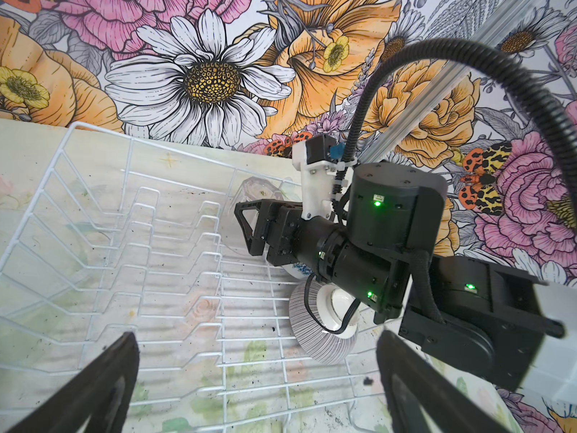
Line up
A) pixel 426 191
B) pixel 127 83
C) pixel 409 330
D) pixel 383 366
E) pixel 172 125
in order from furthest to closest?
pixel 172 125 → pixel 127 83 → pixel 409 330 → pixel 426 191 → pixel 383 366

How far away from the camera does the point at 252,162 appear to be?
570mm

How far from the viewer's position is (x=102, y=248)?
29.8 centimetres

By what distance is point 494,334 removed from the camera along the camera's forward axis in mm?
185

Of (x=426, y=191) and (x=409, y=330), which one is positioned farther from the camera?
(x=409, y=330)

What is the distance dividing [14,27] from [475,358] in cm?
58.2

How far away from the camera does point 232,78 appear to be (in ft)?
1.455

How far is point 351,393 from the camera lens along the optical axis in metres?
0.384

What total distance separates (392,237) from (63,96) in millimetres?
506

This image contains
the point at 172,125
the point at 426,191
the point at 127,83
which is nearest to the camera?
the point at 426,191

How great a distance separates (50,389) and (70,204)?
0.209m

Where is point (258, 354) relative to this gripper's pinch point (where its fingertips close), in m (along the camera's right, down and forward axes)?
(-0.031, 0.129, 0.242)

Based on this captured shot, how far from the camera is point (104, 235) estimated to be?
30.8 cm

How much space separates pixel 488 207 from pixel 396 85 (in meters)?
0.347

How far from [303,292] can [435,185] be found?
0.238m

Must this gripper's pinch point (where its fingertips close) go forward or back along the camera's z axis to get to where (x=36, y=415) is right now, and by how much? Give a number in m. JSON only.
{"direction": "back", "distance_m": 0.042}

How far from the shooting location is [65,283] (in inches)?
10.14

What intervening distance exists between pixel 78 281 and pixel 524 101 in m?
0.398

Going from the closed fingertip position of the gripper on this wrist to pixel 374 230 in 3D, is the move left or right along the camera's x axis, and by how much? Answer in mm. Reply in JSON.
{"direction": "right", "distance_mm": 77}

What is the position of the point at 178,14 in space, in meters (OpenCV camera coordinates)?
(-0.163, -0.280, 0.335)

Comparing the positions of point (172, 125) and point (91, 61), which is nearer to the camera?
point (91, 61)

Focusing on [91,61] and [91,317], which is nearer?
[91,317]

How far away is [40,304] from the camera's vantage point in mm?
236

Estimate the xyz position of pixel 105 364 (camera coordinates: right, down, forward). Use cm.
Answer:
(-5.7, 4.3, 7.0)

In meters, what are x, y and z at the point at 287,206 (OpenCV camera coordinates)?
(-0.003, -0.012, 0.280)

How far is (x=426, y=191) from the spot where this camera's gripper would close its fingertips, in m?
0.151

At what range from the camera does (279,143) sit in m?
0.630
